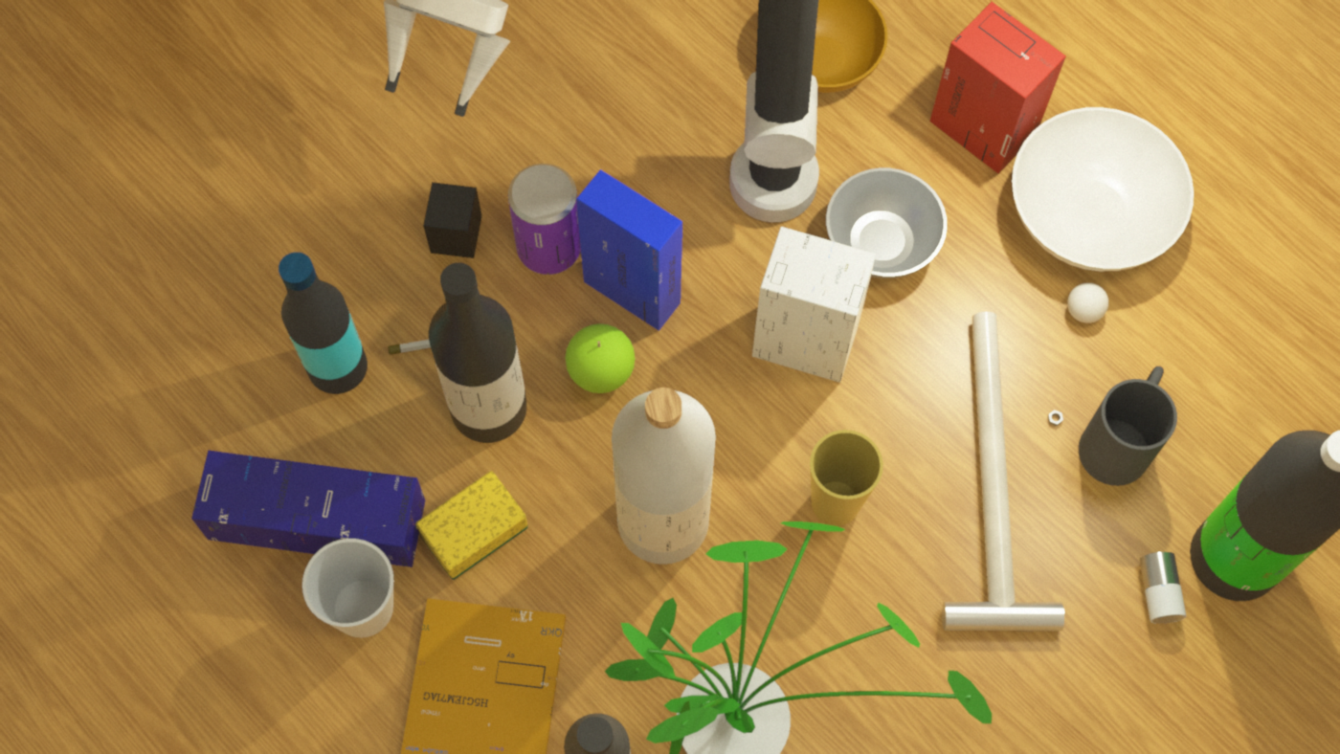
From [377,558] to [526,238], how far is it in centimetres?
34.6

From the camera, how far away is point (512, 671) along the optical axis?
1741 millimetres

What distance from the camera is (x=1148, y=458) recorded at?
1.757 m

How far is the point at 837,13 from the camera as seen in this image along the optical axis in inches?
78.74

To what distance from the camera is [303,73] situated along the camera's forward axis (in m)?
1.990

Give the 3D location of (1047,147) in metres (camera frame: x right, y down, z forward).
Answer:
(0.387, -0.235, 1.927)

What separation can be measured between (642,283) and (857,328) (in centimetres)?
22.7

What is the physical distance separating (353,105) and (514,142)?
17.6 centimetres

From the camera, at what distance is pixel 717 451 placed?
1835mm

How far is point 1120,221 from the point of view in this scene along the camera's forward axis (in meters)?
1.925

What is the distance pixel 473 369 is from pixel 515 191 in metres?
0.223

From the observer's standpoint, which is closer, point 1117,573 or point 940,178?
point 1117,573

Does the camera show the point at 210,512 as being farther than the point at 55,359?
No

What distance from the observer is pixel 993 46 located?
182.6 cm

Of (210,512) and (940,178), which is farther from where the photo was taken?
(940,178)

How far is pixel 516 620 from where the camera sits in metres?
1.759

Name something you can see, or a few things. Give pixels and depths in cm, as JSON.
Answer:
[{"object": "bottle", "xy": [477, 359], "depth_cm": 165.5}, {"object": "box", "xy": [811, 303], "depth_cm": 171.6}]

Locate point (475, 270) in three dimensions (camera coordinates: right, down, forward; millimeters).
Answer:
(-197, -108, 1906)
